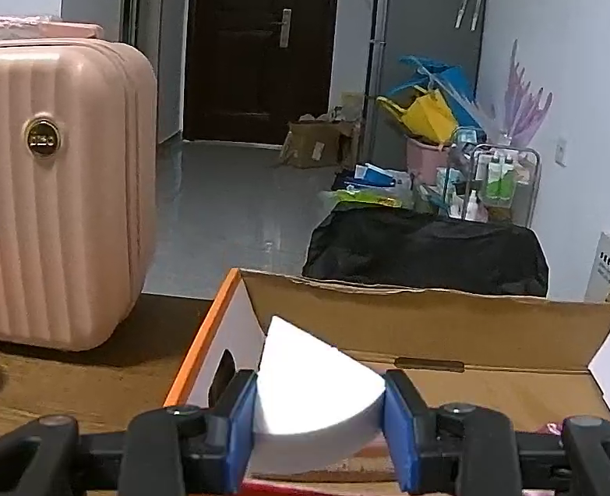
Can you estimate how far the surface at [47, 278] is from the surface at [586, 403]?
1.4 feet
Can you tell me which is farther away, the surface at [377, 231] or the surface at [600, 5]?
the surface at [600, 5]
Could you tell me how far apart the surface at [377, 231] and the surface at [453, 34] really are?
6.3 feet
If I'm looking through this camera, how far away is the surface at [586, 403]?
1.4 feet
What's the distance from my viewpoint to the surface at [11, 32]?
1.3 feet
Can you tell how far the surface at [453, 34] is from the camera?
8.9 feet
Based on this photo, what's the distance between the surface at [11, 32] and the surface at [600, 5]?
5.2 feet
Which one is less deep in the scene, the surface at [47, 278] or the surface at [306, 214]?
the surface at [47, 278]
